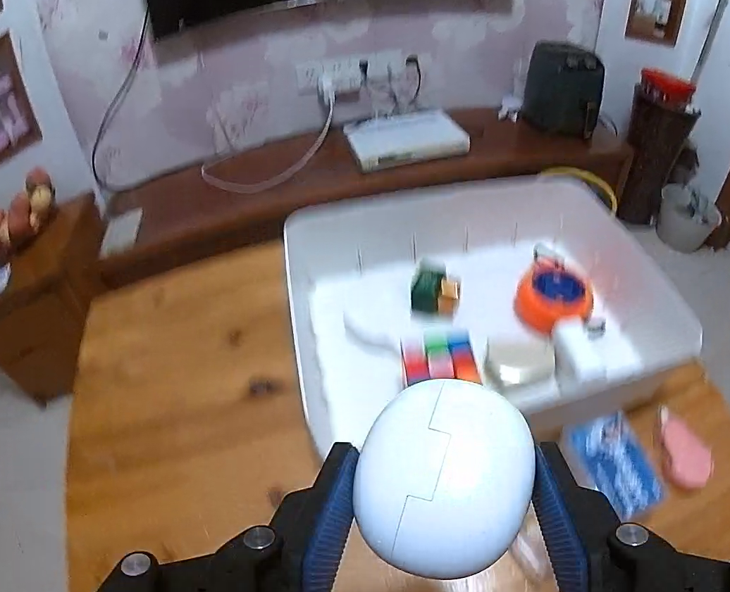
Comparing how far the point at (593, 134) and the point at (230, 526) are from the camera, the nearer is the point at (230, 526).
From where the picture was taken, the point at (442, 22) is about 1157 millimeters away.
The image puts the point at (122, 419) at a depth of 369 millimeters.
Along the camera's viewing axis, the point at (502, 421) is 102 millimeters out.
